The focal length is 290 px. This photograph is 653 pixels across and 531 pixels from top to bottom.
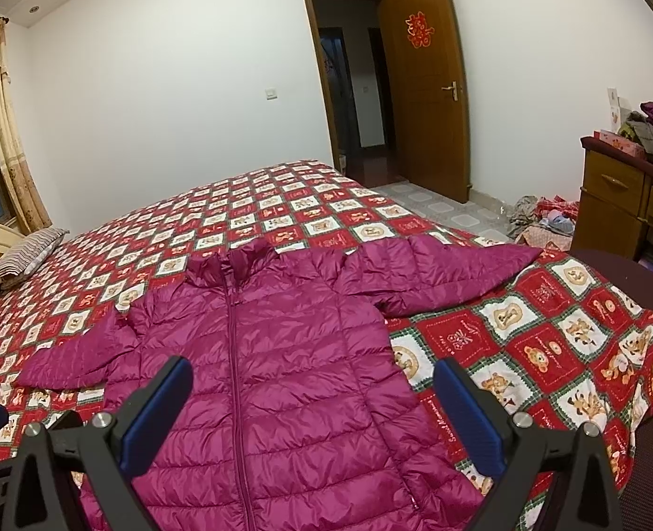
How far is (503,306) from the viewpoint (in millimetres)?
377

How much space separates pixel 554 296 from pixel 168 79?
2.454 metres

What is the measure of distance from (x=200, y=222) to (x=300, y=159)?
5.323 ft

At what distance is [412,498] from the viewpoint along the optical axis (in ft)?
0.614

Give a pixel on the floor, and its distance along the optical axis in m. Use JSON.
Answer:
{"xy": [484, 217], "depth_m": 1.929}

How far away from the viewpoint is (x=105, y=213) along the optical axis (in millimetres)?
1790

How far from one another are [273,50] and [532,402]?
8.238 ft

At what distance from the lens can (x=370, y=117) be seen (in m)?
3.911

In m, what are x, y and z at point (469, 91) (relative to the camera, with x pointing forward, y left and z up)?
(1.700, -1.101, 1.321)

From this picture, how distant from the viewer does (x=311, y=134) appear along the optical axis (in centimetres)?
224.5

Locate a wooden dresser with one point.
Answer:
[635,195]

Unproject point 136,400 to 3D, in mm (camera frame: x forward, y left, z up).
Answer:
(72, 62, -44)

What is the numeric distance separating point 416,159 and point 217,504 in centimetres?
288.6

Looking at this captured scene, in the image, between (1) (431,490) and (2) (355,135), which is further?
(2) (355,135)

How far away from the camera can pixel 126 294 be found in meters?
0.550

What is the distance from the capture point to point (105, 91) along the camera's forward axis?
1.398 metres

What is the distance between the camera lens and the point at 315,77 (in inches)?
79.72

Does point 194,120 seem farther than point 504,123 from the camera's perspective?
Yes

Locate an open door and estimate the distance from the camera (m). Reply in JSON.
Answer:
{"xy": [428, 91], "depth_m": 2.014}

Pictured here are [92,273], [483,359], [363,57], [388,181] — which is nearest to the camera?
[483,359]
